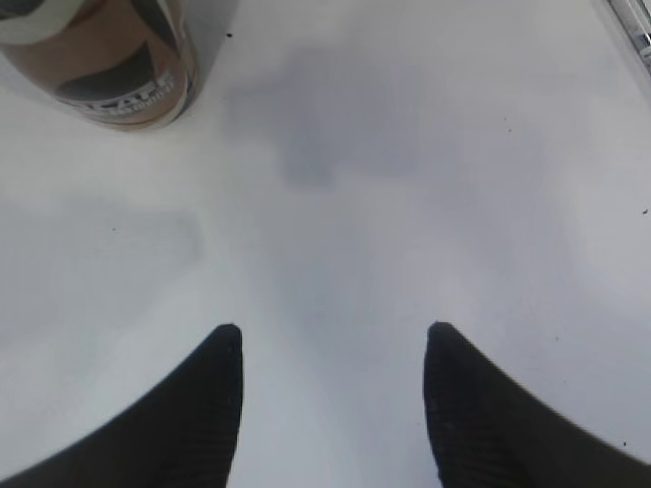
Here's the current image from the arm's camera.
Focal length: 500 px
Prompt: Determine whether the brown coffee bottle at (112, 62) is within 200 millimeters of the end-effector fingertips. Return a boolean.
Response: true

